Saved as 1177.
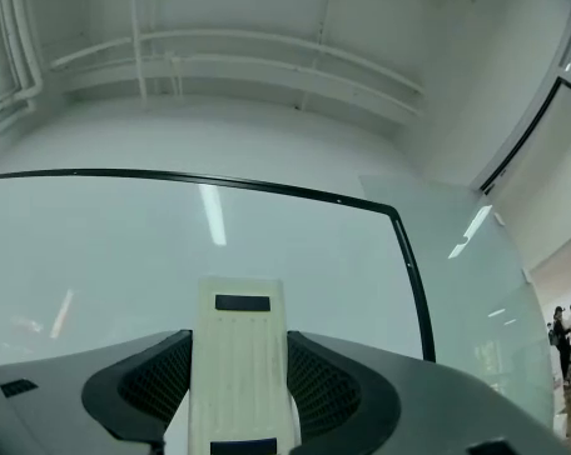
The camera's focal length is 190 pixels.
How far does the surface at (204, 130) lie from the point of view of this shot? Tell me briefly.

Depth: 1.08 m.

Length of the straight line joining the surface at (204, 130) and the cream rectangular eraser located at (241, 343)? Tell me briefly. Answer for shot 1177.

Roughly 1.30 m.

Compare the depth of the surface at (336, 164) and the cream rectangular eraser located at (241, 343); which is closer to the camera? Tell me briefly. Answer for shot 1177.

Going with the cream rectangular eraser located at (241, 343).

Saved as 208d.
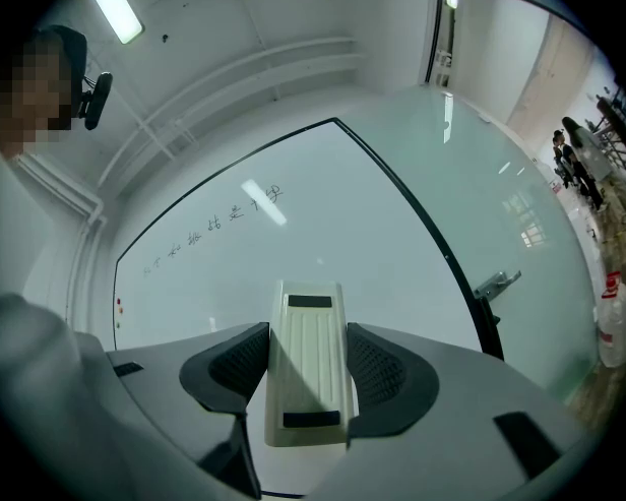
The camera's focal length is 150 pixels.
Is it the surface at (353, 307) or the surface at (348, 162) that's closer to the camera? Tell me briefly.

Looks like the surface at (353, 307).

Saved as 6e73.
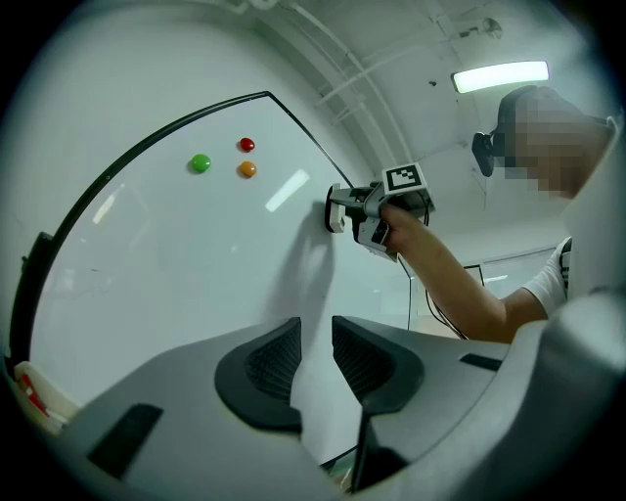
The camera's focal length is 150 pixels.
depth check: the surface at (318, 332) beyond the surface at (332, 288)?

no

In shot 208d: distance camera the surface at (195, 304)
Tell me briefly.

Approximately 0.28 m.

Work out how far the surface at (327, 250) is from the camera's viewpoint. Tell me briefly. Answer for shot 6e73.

Somewhere near 0.35 m.

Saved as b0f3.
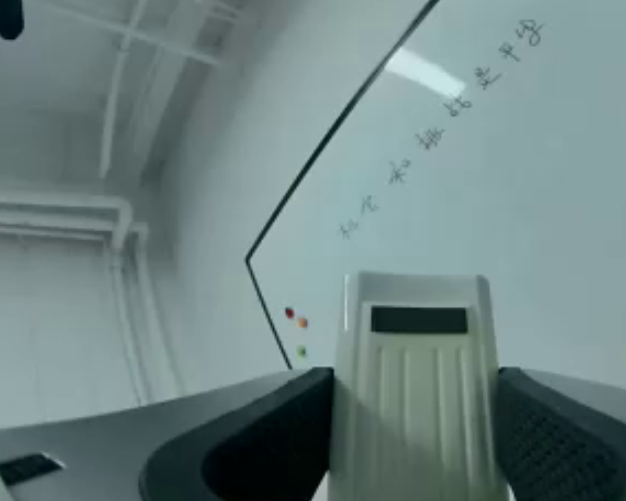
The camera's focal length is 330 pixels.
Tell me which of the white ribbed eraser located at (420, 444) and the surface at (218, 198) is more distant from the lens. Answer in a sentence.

The more distant is the surface at (218, 198).

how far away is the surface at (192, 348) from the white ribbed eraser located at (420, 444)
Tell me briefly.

Somewhere around 2.45 m.

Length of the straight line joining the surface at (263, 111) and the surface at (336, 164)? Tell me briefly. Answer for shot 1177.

Close to 0.82 m.

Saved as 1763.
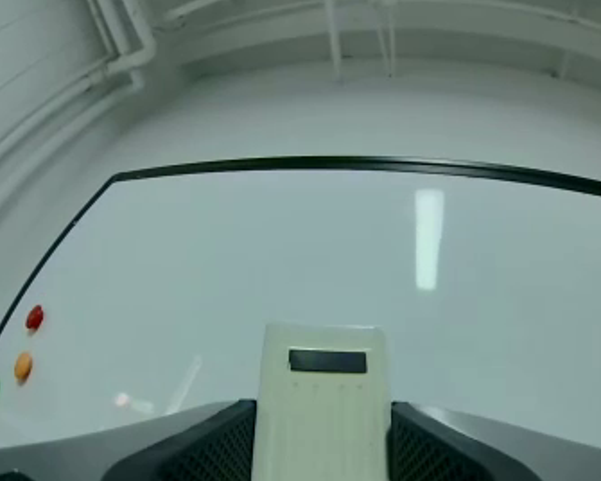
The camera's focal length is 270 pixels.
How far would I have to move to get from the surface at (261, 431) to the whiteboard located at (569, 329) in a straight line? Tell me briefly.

About 0.16 m, straight-line.

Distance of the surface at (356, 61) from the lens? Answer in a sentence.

It's roughly 1.57 m from the lens.

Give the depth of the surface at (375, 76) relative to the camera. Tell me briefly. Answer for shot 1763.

Somewhere near 1.33 m.

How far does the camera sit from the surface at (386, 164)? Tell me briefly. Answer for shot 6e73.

Around 1.75 m.

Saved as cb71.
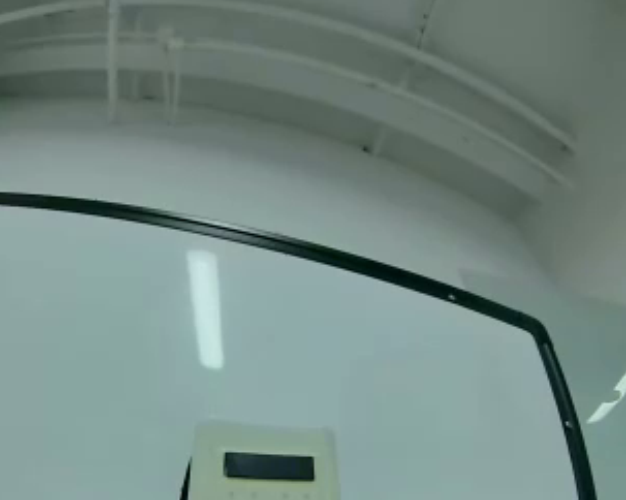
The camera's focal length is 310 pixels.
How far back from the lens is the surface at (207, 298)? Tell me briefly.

About 0.19 m from the camera.

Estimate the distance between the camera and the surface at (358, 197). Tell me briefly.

1.36 m, roughly.

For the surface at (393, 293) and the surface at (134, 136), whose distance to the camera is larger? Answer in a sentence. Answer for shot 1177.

The surface at (134, 136) is the farther one.

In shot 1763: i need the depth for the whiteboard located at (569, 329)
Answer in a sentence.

The whiteboard located at (569, 329) sits about 0.10 m away.

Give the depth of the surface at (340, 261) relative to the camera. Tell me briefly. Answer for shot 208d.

About 0.25 m from the camera.

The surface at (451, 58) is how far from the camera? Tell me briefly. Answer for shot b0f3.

Maybe 0.48 m.

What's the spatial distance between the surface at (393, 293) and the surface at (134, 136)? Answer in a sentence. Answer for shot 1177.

I'd say 1.42 m.

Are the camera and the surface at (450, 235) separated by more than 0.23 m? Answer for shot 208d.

yes

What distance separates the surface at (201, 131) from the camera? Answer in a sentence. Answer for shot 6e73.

Its depth is about 0.18 m.

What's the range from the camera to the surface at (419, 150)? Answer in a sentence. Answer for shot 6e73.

I'd say 1.57 m.

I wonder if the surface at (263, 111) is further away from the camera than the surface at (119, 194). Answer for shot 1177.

yes

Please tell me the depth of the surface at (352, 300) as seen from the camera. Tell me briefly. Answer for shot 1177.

Close to 0.20 m.

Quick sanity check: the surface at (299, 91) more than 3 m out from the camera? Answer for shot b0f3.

no

